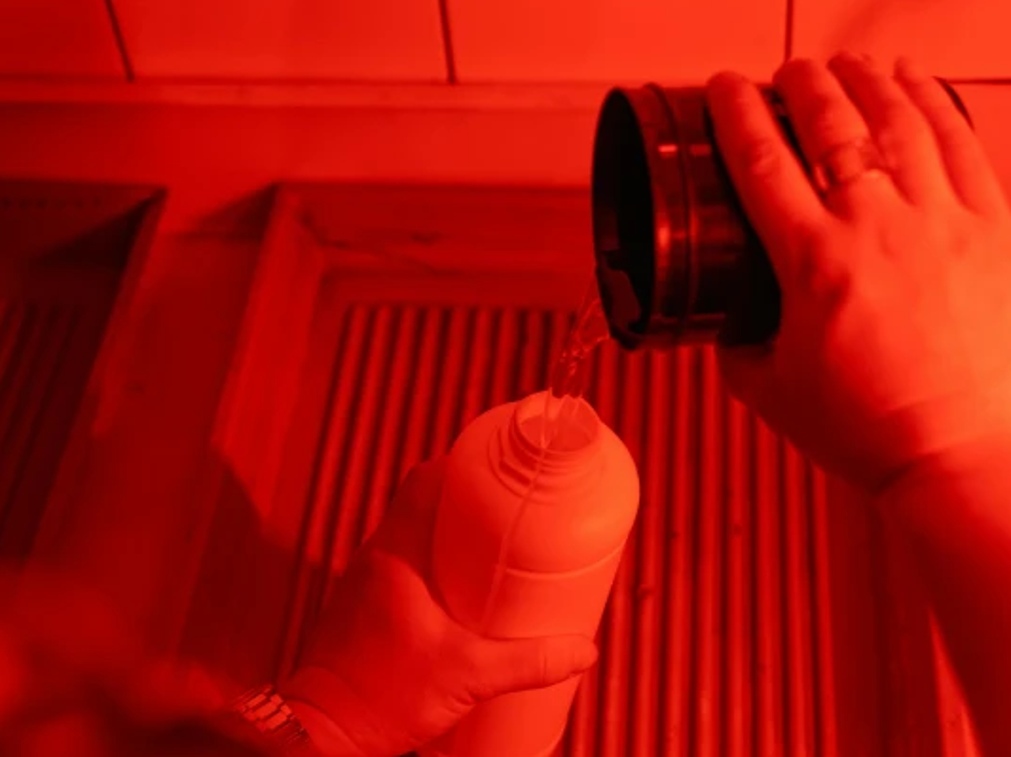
<question>Determine the distance from point (12, 467) to the white plastic bottle seen at (526, 564).</question>
<answer>35.7 cm.</answer>
<question>Find the real distance, not the image one, between the metal film developing tank seen at (678, 224) and point (427, 596).</question>
<answer>22.1 cm.</answer>
<question>closer to camera: point (397, 313) or the white plastic bottle seen at (526, 564)?</question>
<answer>The white plastic bottle seen at (526, 564).</answer>
<question>What's the depth to point (427, 596)?</question>
<answer>94.2 cm.</answer>
